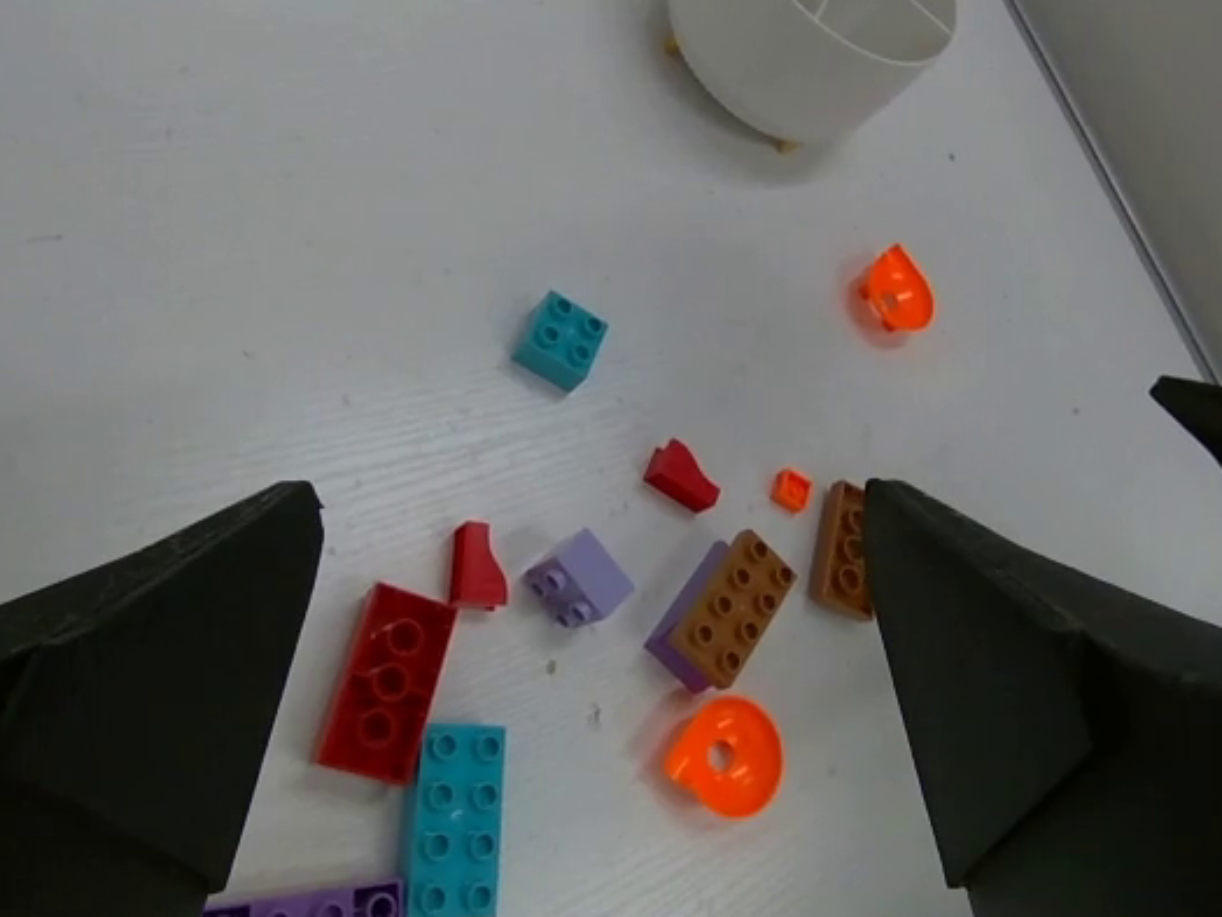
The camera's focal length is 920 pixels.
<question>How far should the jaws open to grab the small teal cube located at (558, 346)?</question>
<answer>3.3 cm.</answer>
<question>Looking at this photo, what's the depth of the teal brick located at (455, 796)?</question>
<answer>31.7 cm.</answer>
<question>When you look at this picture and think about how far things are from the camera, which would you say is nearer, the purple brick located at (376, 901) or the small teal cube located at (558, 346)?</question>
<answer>The purple brick.</answer>
